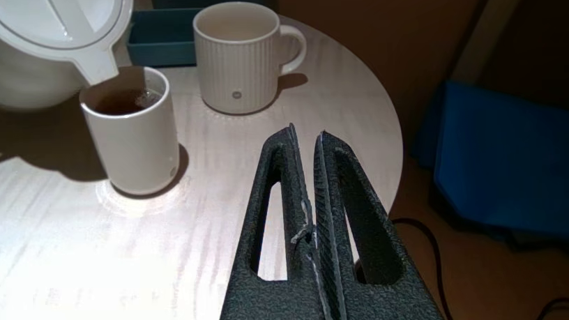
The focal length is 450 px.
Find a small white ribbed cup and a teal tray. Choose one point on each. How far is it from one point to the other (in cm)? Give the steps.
Small white ribbed cup: at (237, 69), depth ≈ 45.3 cm
Teal tray: at (163, 35), depth ≈ 59.0 cm
Gap in the image plane ≈ 13.2 cm
Depth gap = 59.0 - 45.3 = 13.7 cm
Distance = sqrt(gap in the image plane^2 + depth gap^2) = sqrt(13.2^2 + 13.7^2) = 19.0 cm
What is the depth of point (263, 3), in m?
0.60
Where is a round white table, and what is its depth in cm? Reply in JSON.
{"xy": [38, 270], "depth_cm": 35.7}
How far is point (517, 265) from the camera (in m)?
0.68
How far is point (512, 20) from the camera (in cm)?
72.9
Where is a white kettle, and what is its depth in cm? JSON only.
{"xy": [30, 14], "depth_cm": 28.6}
